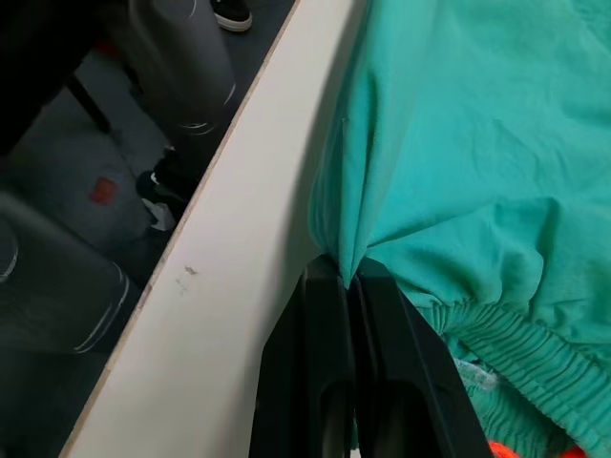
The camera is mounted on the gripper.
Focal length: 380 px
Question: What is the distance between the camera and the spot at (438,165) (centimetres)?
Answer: 12.5cm

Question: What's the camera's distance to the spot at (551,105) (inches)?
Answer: 5.8in

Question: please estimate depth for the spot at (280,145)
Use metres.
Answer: 0.137m

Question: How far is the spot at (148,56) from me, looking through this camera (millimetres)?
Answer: 315mm

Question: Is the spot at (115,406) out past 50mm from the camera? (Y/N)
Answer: Y

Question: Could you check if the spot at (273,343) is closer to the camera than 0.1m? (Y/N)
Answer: Y

